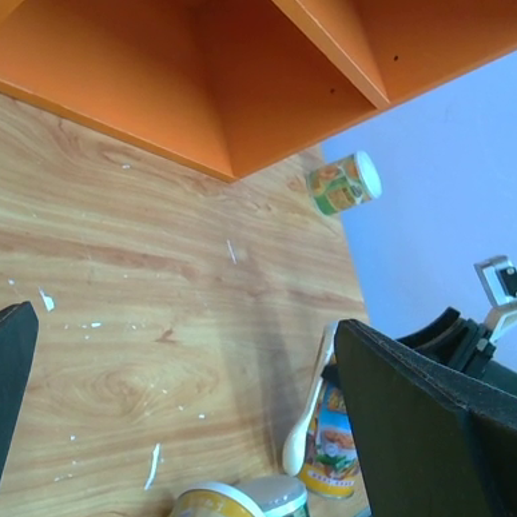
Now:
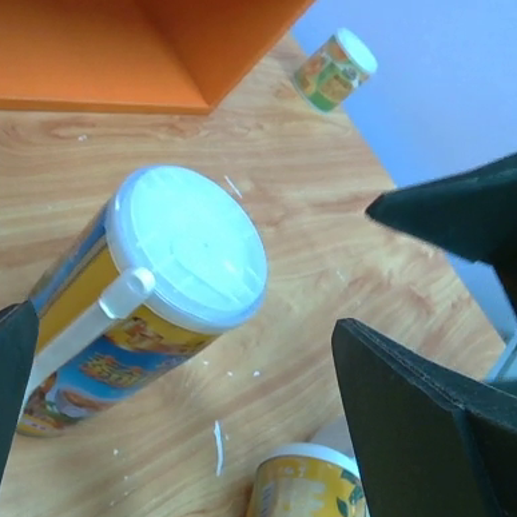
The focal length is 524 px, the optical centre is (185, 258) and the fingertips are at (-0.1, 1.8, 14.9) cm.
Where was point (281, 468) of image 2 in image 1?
[203, 499]
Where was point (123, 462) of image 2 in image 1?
[76, 449]
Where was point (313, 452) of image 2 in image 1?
[233, 494]
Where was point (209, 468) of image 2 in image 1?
[140, 480]
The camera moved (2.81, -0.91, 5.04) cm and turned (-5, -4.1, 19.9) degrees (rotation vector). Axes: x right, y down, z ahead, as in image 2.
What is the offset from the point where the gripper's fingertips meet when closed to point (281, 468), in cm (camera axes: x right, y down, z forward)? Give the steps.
Same point in image 1: (203, 499)
Lens distortion: small
Without the rotation = (203, 499) rotated by (5, 4.1, -19.9) degrees = (310, 422)
Shift in y = 422 − 468 = -46 px
Pixels from centre = 422 − 258 = 164 px
Depth = (focal length × move down − pixels from centre × move ahead) ÷ shift = (524 × (-0.91) − 164 × 5.04) ÷ (-46) = (-476.84 − 826.56) ÷ (-46) = -1303.4 ÷ (-46) = 28.3 cm
Right of the camera = (x − centre x) × depth ÷ focal length = (281 − 185) × 28.3 ÷ 524 = 5.2 cm
Down from the camera = (y − centre y) × depth ÷ focal length = (468 − 258) × 28.3 ÷ 524 = 11.3 cm
From the fingertips = (right, down, depth) − fingertips = (5.2, 11.3, 28.3) − (-0.1, 1.8, 14.9) = (5.3, 9.5, 13.4) cm
Would closing now pinch that exact spot? no
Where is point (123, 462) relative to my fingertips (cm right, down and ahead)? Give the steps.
Same point in image 1: (76, 449)
Lens distortion: small
Without the rotation = (76, 449) rotated by (5, 4.1, -19.9) degrees = (177, 416)
Shift in x = 177 − 123 = 54 px
Pixels from centre = 177 − 185 = -8 px
Depth = (focal length × move right − pixels from centre × move ahead) ÷ shift = (524 × 2.81 − (-8) × 5.04) ÷ 54 = (1472.44 − (-40.32)) ÷ 54 = 1512.76 ÷ 54 = 28.0 cm
Right of the camera = (x − centre x) × depth ÷ focal length = (123 − 185) × 28.0 ÷ 524 = -3.3 cm
Down from the camera = (y − centre y) × depth ÷ focal length = (462 − 258) × 28.0 ÷ 524 = 10.9 cm
From the fingertips = (right, down, depth) − fingertips = (-3.3, 10.9, 28.0) − (-0.1, 1.8, 14.9) = (-3.2, 9.1, 13.1) cm
Would closing now pinch that exact spot? no
